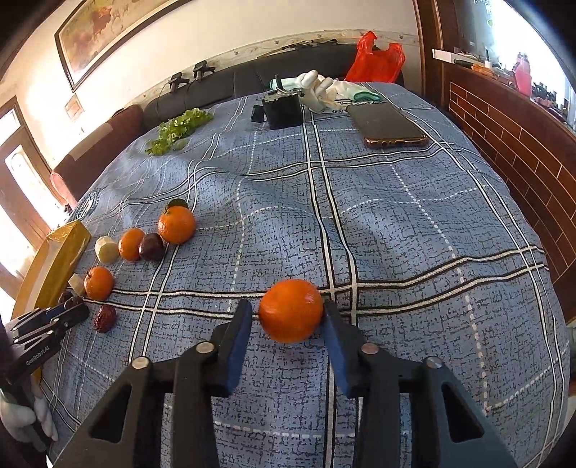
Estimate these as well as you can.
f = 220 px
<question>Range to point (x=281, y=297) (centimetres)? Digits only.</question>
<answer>10.5</answer>
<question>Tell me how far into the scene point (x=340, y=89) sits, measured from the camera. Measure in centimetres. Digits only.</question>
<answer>33.4</answer>
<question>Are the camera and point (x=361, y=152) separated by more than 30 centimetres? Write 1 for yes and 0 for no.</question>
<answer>0</answer>
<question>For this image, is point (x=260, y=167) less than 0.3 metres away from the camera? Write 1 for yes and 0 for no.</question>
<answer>1</answer>
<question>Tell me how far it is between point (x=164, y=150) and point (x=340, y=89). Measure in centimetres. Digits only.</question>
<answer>38.2</answer>
